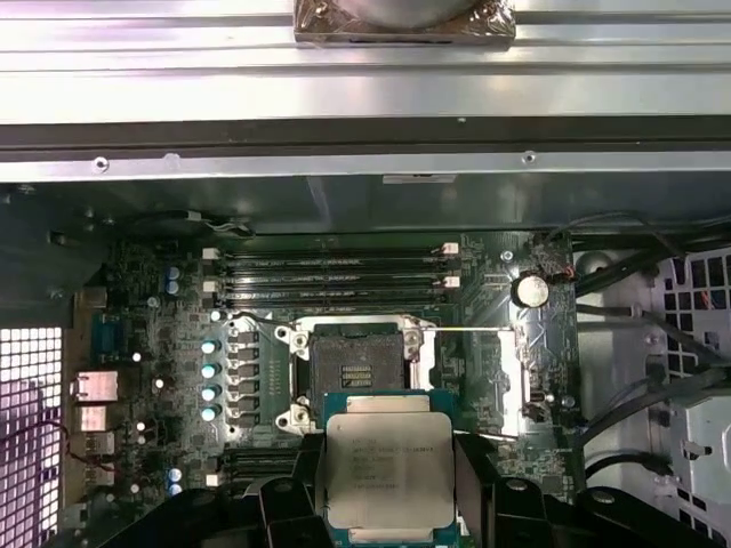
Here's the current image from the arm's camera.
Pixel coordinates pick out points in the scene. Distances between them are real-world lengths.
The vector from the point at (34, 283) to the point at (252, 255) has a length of 12 centimeters.
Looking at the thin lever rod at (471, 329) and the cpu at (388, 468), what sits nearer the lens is the cpu.
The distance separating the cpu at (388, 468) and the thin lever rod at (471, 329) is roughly 15 centimeters.
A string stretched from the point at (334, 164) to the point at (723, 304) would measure 24 centimeters.
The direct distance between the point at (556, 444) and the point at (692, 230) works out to 16 centimeters.
